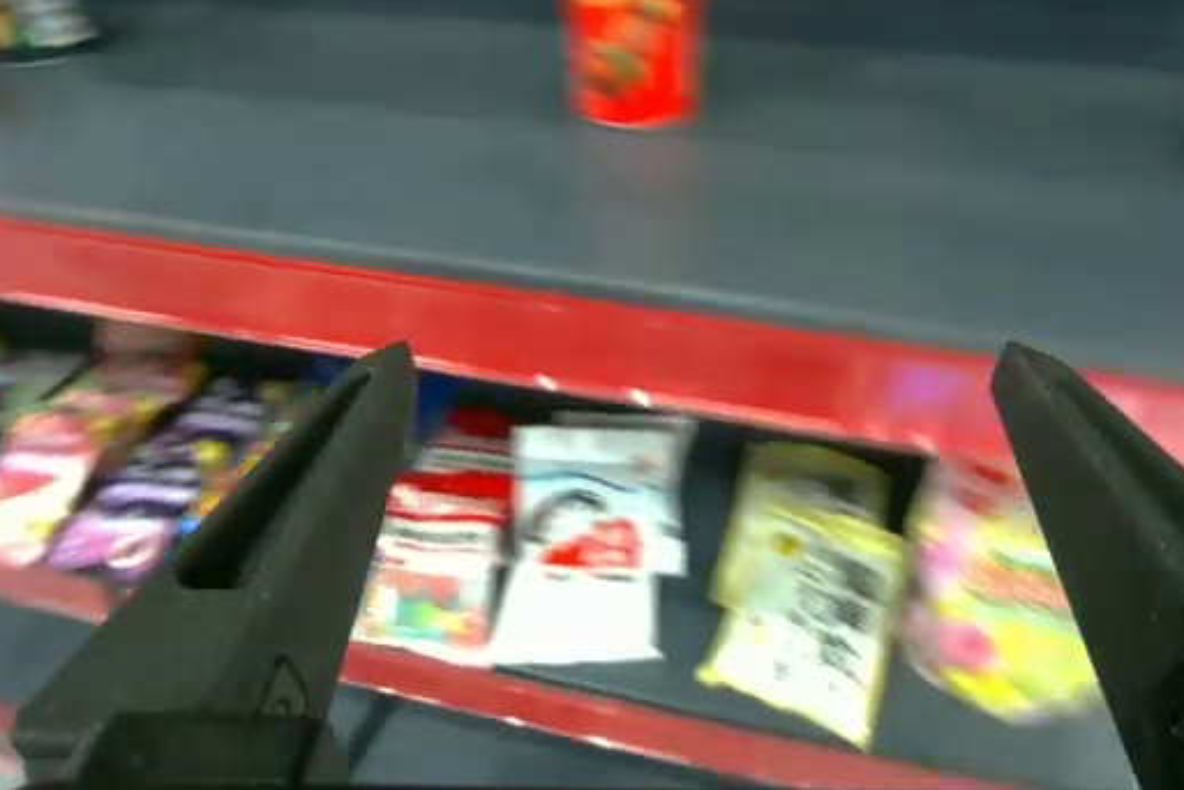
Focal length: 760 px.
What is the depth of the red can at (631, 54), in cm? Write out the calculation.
Physical size: about 7.1 cm
Edges: (568, 54), (700, 54)
Size in pixels = 700 - 568 = 132 px
Distance from the camera = focal length * physical size / size in pixels = 760 * 7.1 / 132 = 40.9 cm
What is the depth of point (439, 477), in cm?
73.3
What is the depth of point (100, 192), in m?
0.375
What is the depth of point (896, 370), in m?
0.289
